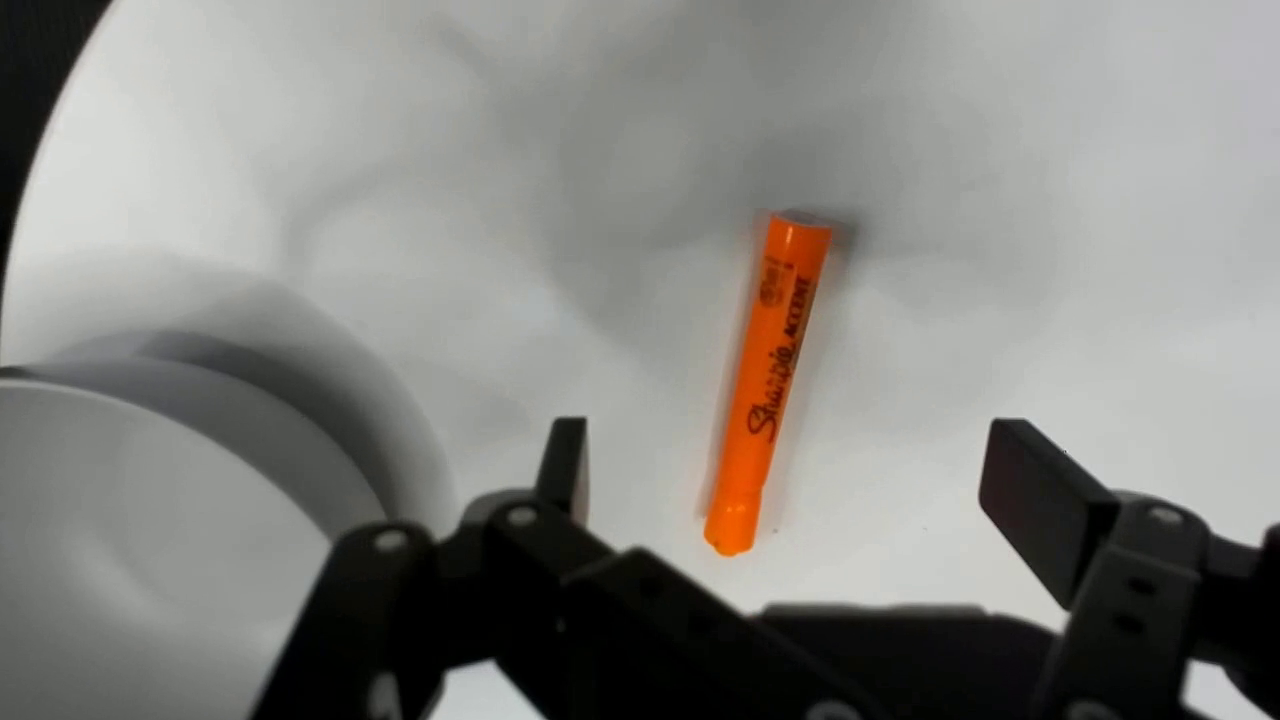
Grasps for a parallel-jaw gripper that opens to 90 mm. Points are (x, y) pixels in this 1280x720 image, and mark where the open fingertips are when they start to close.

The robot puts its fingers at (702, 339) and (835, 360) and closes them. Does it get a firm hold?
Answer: Yes

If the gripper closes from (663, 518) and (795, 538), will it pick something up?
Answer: No

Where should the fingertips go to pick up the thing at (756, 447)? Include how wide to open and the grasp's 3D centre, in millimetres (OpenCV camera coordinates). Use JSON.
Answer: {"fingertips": [[699, 385], [817, 403]], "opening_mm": 40, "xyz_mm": [38, 10, 245]}

